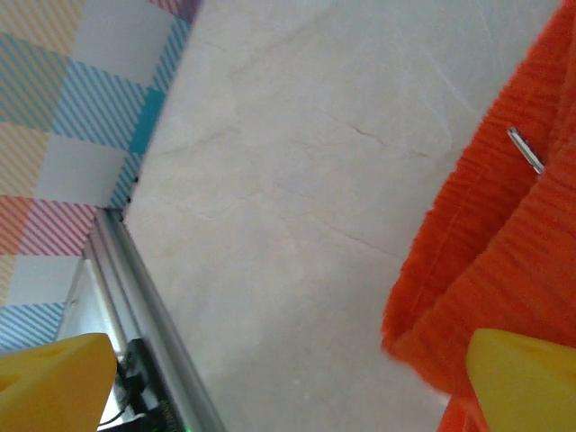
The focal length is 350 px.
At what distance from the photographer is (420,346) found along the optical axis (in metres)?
0.10

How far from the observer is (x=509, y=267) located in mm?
89

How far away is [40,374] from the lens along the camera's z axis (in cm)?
6.9

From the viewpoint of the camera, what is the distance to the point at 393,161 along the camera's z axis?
173 mm

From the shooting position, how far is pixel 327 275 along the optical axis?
19.3 cm

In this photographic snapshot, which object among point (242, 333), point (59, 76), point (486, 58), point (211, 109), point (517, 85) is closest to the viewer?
point (517, 85)

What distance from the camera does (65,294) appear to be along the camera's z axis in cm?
52.2

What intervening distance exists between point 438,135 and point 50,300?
56.5 cm

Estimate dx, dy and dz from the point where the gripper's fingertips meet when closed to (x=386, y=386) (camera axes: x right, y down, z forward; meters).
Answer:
(0.046, 0.043, 0.069)

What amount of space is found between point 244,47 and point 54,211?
33.7 centimetres

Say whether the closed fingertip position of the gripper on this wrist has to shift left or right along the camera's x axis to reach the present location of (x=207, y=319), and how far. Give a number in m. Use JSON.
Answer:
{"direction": "left", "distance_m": 0.059}

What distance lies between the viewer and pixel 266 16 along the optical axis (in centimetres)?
25.8

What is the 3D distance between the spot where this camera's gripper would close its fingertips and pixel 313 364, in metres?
0.11

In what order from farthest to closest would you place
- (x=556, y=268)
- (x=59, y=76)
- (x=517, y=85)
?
(x=59, y=76)
(x=517, y=85)
(x=556, y=268)

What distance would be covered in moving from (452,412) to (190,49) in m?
0.35

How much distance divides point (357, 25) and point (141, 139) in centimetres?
34.7

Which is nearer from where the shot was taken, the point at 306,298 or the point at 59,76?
the point at 306,298

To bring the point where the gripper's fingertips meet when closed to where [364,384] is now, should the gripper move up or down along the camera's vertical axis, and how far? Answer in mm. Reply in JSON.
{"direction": "down", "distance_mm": 46}

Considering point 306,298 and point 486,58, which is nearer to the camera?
point 486,58

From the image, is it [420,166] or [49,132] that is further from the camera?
[49,132]

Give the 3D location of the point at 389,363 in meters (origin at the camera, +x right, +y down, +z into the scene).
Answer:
(0.049, 0.068, 0.163)

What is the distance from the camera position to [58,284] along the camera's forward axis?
1.663 ft

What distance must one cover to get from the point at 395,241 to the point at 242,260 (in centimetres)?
11.5

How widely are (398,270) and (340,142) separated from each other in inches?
3.03

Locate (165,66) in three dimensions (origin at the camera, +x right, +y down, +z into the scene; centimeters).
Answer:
(-14.4, -18.3, 42.6)

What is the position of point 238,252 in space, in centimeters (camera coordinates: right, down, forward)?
(-3.2, 2.5, 24.9)

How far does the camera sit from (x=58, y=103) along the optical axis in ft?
1.26
